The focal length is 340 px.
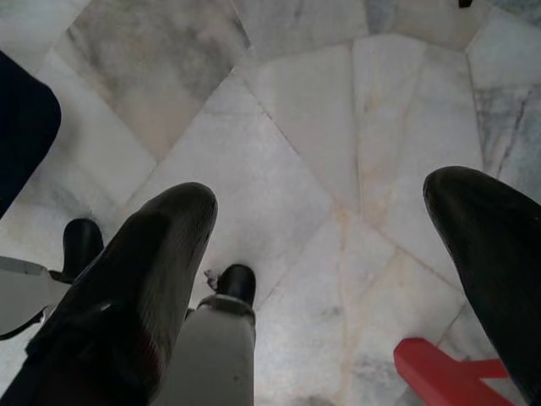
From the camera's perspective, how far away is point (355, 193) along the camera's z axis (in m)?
0.655

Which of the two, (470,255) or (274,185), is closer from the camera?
(470,255)

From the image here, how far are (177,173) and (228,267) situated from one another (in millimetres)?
201

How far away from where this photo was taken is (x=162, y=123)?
25.42 inches

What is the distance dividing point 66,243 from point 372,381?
624 millimetres

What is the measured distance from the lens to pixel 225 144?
649 millimetres

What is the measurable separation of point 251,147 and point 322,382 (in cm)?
47.1

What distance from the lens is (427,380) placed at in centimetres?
54.0

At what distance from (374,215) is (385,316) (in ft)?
0.646

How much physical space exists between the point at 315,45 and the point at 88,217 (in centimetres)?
54.5

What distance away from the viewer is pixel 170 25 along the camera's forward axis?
0.648 meters

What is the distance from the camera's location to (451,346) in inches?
25.78

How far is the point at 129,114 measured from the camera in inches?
25.35

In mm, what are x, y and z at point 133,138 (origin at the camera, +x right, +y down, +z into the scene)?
(-263, -113, 644)

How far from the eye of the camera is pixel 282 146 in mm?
653

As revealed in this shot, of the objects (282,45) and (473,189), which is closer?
(473,189)

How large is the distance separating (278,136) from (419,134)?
27.6 centimetres

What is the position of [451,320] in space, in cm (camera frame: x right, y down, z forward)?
(34.9, 23.7, 65.6)

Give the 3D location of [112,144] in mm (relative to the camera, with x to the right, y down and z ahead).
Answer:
(-301, -102, 642)

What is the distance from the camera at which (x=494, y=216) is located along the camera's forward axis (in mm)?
75

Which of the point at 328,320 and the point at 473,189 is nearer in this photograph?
the point at 473,189
